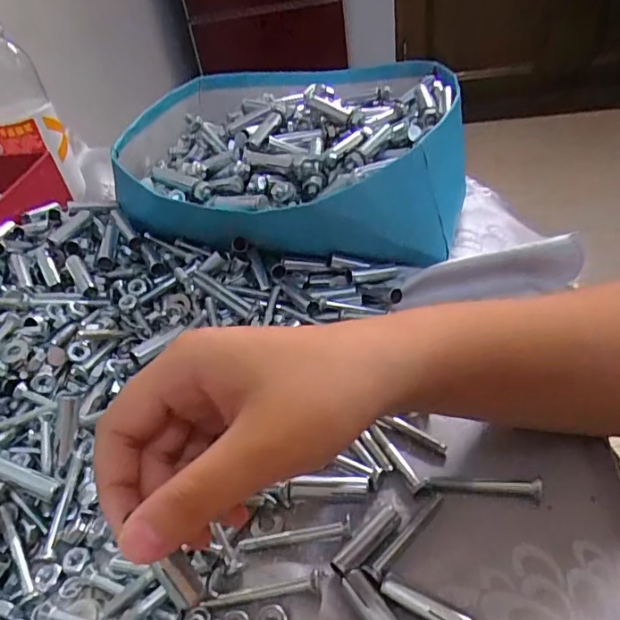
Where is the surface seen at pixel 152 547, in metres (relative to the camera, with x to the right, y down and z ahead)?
(-0.050, 0.075, 0.164)

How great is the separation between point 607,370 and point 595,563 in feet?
0.281

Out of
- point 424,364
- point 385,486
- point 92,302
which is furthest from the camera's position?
point 92,302

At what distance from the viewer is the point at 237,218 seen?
0.370 metres

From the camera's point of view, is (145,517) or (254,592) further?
(254,592)

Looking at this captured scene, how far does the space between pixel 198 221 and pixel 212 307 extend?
75 mm

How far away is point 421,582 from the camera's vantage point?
229 millimetres

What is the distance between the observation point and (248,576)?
241 millimetres

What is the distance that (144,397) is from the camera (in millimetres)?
184

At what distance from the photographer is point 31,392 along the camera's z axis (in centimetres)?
31.5

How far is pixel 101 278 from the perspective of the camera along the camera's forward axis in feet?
1.261

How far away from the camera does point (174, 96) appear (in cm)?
52.1

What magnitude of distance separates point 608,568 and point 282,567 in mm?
144

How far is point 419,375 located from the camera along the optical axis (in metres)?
0.203

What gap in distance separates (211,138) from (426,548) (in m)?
0.340

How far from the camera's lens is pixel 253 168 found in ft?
1.264

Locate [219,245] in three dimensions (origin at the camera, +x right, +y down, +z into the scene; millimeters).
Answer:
(-71, -51, 416)

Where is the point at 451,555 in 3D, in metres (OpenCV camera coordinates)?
(0.065, 0.112, 0.239)

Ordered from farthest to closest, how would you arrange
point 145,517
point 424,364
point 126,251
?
point 126,251 → point 424,364 → point 145,517

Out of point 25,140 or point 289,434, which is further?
point 25,140

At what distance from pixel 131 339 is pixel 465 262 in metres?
0.240

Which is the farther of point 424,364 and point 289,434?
point 424,364

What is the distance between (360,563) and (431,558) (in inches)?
1.30
